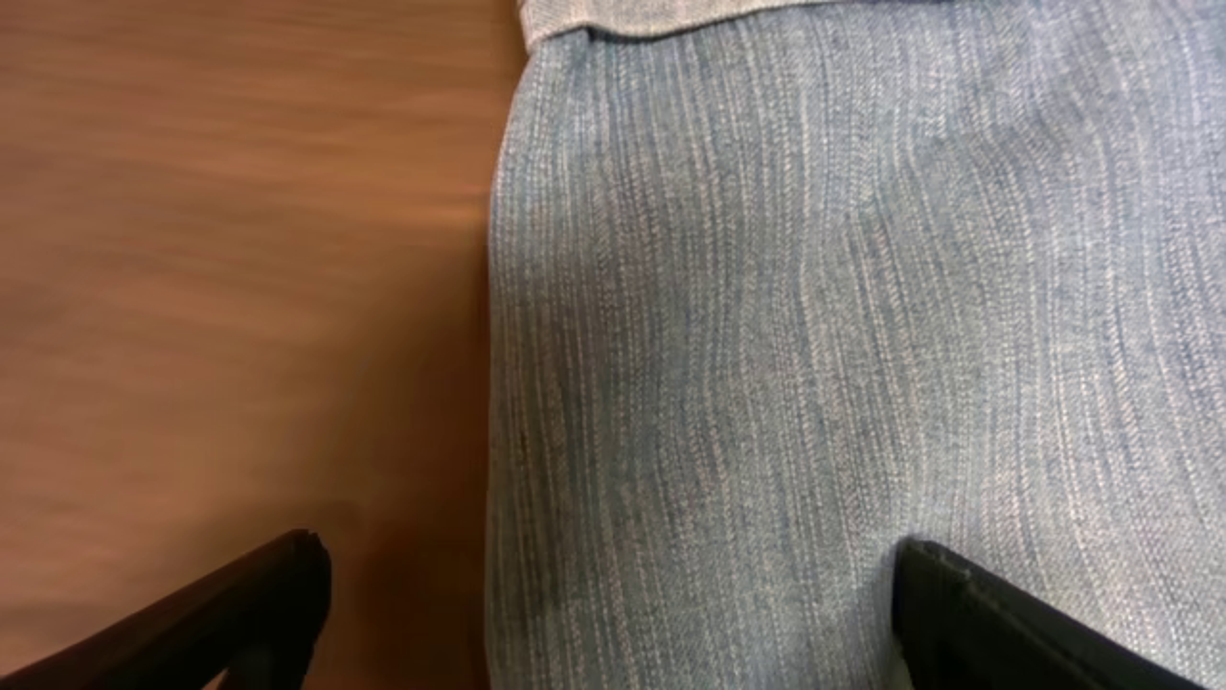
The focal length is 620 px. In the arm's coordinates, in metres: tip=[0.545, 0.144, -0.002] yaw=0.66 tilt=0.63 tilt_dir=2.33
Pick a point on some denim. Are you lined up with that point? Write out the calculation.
Denim: at (857, 217)
Spot straight below the gripper: (611, 562)
Offset right in the image ≈ 0.043 m
Offset up in the image ≈ 0.058 m
Image right, in the arm's axes = (cos(yaw), sin(yaw)) = (cos(0.66), sin(0.66)) = (0.790, 0.613)
Image up, in the arm's axes = (-sin(yaw), cos(yaw)) = (-0.613, 0.790)
Move = offset right × image right + offset up × image up = 0.043 × (0.790, 0.613) + 0.058 × (-0.613, 0.790) = (-0.002, 0.072) m
New position = tip + move = (0.545, 0.144) + (-0.002, 0.072) = (0.543, 0.216) m
Length of the move = √((-0.002)² + 0.072²) = 0.072 m
Lined up (within 0.02 m)? 0.072 ≥ 0.02, so no
